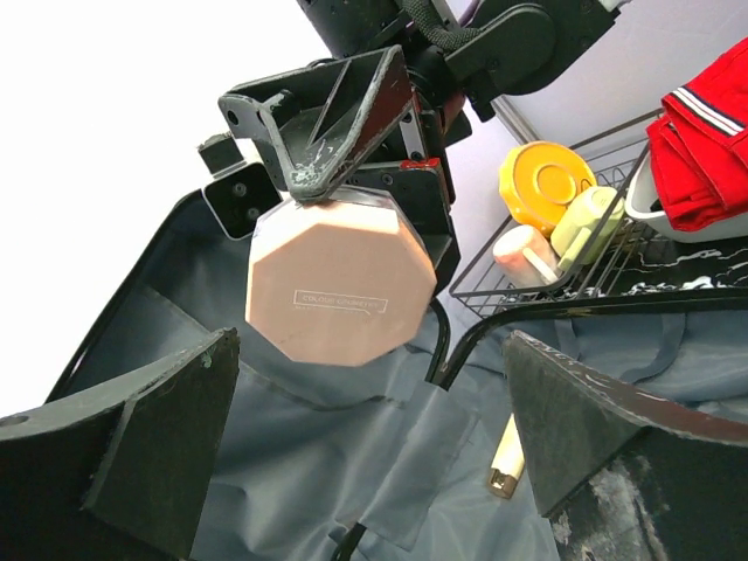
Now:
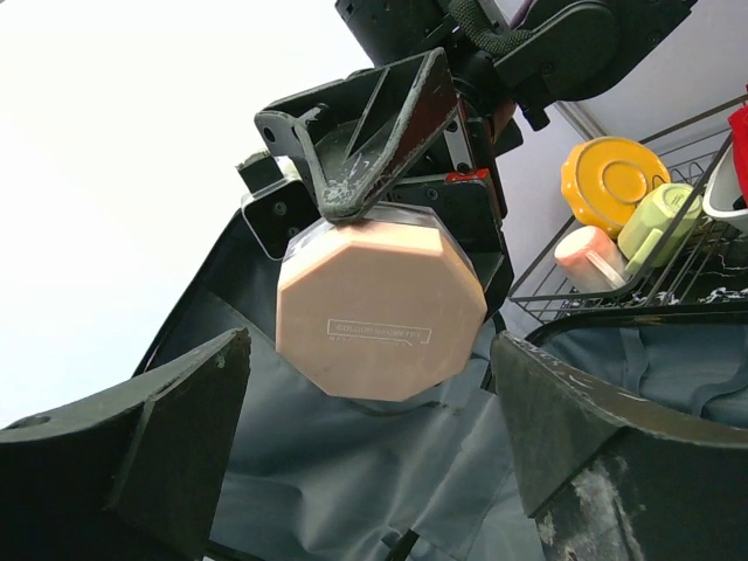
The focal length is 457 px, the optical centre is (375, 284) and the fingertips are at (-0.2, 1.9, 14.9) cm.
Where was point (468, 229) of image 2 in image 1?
[419, 213]
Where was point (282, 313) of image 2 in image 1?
[252, 285]
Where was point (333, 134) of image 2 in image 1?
[296, 120]
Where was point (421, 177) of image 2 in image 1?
[378, 163]
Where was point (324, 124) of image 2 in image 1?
[287, 110]
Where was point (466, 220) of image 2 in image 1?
[418, 204]
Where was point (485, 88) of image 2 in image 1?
[437, 81]
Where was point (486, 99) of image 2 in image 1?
[438, 92]
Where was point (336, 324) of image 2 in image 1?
[302, 294]
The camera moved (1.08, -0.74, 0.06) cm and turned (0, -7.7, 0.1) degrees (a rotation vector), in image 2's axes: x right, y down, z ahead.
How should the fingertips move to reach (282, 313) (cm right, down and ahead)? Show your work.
Same point in image 1: (252, 285)
Lens distortion: small
Corrected for the turn = (252, 285) rotated by (0, 7.7, -0.1) degrees = (316, 285)
Parallax in x = 316 − 282 = 34 px
Pixels from centre = 316 − 375 = -59 px
Depth = (focal length × move right − pixels from centre × move ahead) / parallax = (457 × 1.08 − (-59) × 0.06) / 34 = (493.56 − (-3.54)) / 34 = 497.1 / 34 = 14.6 cm
Right of the camera = (x − centre x) × depth / focal length = (282 − 375) × 14.6 / 457 = -3.0 cm
Down from the camera = (y − centre y) × depth / focal length = (313 − 284) × 14.6 / 457 = 0.9 cm
From the fingertips = (right, down, depth) − fingertips = (-3.0, 0.9, 14.6) − (-0.2, 1.9, 14.9) = (-2.8, -1.0, -0.3) cm
Between the fingers? maybe
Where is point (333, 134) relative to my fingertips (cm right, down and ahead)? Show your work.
Same point in image 1: (296, 120)
Lens distortion: small
Corrected for the turn = (296, 120) rotated by (0, 7.7, -0.1) degrees = (358, 122)
Parallax in x = 358 − 333 = 25 px
Pixels from centre = 358 − 375 = -17 px
Depth = (focal length × move right − pixels from centre × move ahead) / parallax = (457 × 1.08 − (-17) × 0.06) / 25 = (493.56 − (-1.02)) / 25 = 494.58 / 25 = 19.8 cm
Right of the camera = (x − centre x) × depth / focal length = (333 − 375) × 19.8 / 457 = -1.8 cm
Down from the camera = (y − centre y) × depth / focal length = (134 − 284) × 19.8 / 457 = -6.5 cm
From the fingertips = (right, down, depth) − fingertips = (-1.8, -6.5, 19.8) − (-0.2, 1.9, 14.9) = (-1.6, -8.4, 4.9) cm
Between the fingers? no
